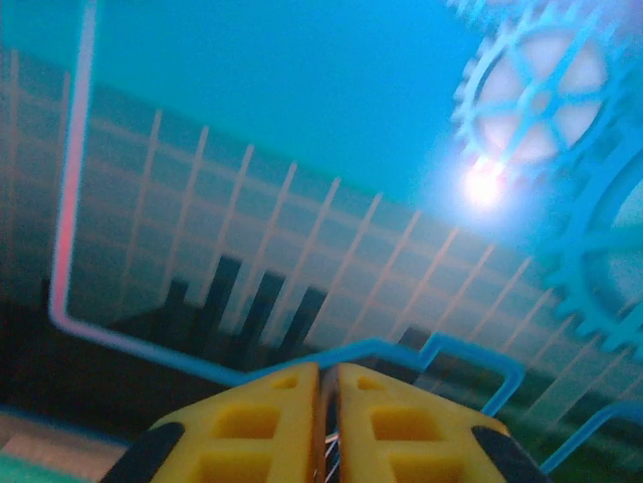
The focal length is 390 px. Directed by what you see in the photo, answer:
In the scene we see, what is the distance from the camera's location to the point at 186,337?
1.326 ft

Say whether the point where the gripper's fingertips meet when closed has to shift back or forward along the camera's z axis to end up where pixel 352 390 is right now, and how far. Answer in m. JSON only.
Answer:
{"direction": "back", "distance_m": 0.018}

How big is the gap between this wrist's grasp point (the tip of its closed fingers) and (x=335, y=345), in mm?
316

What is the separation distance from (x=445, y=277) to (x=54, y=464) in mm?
468

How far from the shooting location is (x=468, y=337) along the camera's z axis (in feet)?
1.276

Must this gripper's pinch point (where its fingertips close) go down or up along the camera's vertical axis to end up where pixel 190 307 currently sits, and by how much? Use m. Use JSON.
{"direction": "down", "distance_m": 0.031}

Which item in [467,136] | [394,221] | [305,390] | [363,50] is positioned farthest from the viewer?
[394,221]

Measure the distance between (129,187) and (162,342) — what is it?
0.170 meters

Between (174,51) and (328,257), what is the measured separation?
0.203 meters

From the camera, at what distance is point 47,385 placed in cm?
44.8

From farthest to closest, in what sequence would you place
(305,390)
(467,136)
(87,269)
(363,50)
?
(87,269), (467,136), (363,50), (305,390)

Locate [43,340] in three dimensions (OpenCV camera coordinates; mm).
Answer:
(-299, 107, 416)

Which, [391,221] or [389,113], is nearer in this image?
[389,113]

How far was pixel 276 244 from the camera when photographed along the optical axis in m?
0.351

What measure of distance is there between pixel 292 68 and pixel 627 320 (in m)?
0.385

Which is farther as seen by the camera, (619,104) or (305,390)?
(619,104)

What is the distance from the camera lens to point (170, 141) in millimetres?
313

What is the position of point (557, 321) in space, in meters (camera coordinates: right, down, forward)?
(0.229, 0.078, 0.376)

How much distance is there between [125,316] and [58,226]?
10.7 cm

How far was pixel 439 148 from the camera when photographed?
1.012 ft

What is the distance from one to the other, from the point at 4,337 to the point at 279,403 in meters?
0.485

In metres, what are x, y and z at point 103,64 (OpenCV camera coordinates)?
(-0.162, -0.131, 0.288)

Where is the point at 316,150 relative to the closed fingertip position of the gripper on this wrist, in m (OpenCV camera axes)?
(-0.005, -0.106, 0.220)

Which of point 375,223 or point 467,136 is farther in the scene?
point 375,223

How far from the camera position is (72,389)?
44.9cm

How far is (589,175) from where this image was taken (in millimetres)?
313

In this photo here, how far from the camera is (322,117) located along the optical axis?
301mm
